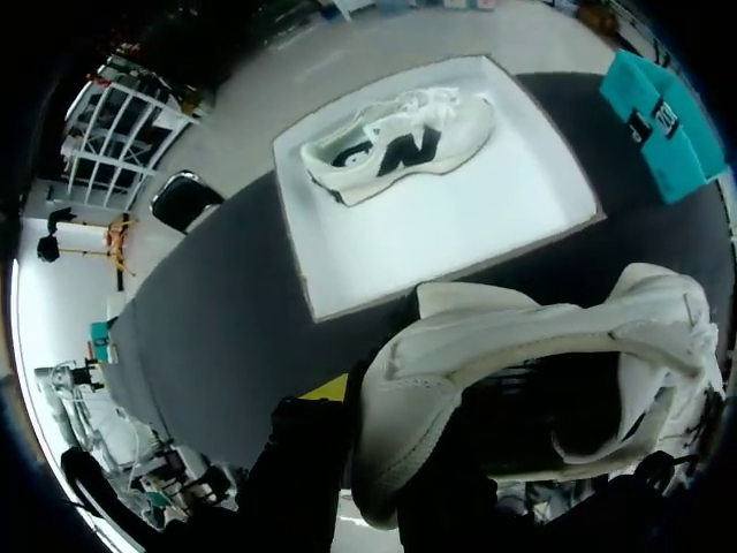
[INFO] the white shoebox located at (484, 232) depth estimate: 31 centimeters
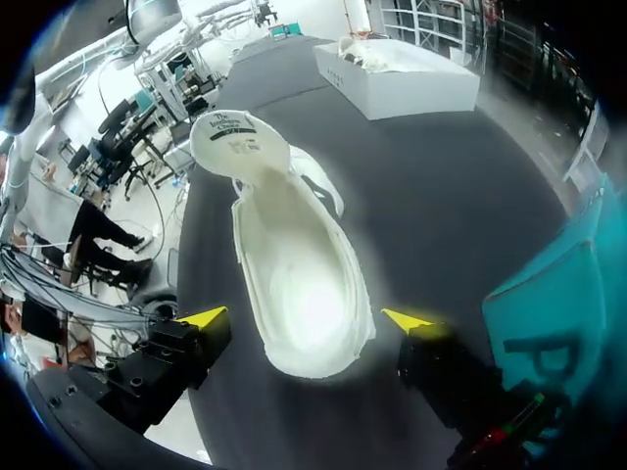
[INFO] pixel (283, 146) depth estimate: 12 centimeters
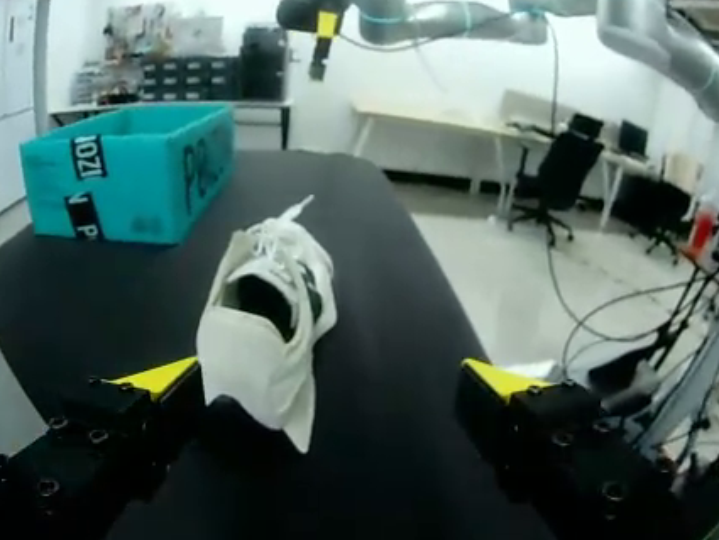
[INFO] the sneaker located at (264, 325) depth estimate: 18 centimeters
